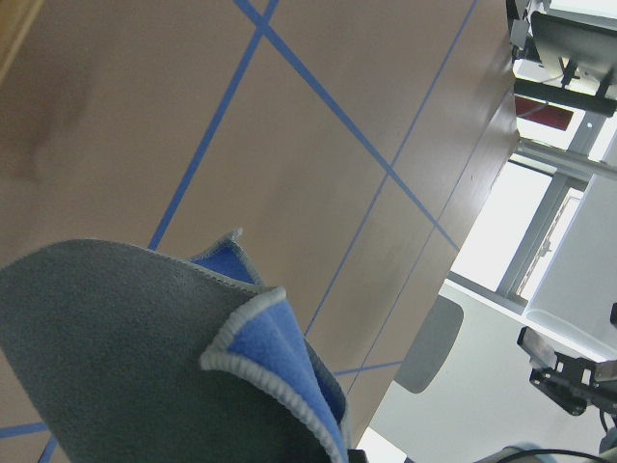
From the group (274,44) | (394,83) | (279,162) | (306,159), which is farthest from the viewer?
(394,83)

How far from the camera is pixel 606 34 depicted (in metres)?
0.835

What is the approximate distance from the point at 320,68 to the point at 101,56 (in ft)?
0.812

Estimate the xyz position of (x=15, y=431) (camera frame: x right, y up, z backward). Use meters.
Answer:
(-0.239, -0.161, -0.363)

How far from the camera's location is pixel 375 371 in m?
1.247

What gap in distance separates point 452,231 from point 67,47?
114.4 cm

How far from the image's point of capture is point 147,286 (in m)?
0.171

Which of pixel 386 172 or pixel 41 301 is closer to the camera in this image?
pixel 41 301

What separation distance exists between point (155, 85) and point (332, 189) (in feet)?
1.046

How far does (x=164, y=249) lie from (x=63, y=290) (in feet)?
0.803

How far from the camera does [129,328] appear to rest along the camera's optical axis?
0.525 ft

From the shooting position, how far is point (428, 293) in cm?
135.8

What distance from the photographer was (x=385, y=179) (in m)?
0.741

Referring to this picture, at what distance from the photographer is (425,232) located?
106.0 centimetres

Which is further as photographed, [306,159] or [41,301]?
[306,159]

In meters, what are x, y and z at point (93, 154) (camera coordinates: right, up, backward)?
(-0.153, 0.056, -0.318)

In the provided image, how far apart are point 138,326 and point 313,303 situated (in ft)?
1.883

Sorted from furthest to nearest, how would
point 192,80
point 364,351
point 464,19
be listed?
point 364,351
point 464,19
point 192,80

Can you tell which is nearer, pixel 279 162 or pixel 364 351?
pixel 279 162

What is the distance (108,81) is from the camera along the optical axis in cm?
30.4

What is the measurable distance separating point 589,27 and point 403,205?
1.598ft

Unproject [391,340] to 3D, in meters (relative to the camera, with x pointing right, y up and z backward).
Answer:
(0.228, -0.291, -1.232)

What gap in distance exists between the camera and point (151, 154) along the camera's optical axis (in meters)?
0.358
